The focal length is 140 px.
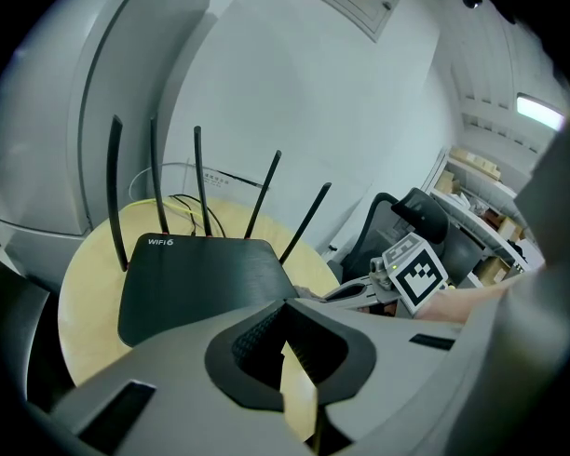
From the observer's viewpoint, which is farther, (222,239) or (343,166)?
(343,166)

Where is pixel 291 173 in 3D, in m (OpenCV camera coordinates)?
(0.024, -0.221, 0.545)

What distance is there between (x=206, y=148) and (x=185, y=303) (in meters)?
0.468

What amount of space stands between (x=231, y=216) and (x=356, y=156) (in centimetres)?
60.2

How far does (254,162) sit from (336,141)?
0.348 m

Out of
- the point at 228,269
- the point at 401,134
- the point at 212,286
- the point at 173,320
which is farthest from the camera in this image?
the point at 401,134

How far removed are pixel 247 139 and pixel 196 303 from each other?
1.596ft

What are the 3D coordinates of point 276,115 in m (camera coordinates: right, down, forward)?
(-0.031, -0.383, 0.403)

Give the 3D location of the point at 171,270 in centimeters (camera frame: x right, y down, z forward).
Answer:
(-15.9, 5.9, 16.2)

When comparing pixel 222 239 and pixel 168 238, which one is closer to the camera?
pixel 168 238

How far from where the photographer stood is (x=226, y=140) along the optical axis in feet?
1.335

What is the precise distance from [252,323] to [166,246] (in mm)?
212

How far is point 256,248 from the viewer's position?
284mm

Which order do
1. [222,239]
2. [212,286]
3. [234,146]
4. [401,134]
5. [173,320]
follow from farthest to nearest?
1. [401,134]
2. [234,146]
3. [222,239]
4. [212,286]
5. [173,320]

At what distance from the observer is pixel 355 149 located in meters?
0.550

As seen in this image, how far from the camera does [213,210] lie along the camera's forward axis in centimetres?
40.2

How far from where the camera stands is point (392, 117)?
1.588 ft

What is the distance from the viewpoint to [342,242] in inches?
46.95

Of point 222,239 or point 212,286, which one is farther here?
point 222,239

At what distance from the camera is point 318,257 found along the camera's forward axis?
448 mm

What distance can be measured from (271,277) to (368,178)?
28.73 inches

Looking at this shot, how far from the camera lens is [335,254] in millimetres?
1321

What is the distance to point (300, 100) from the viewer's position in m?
0.388
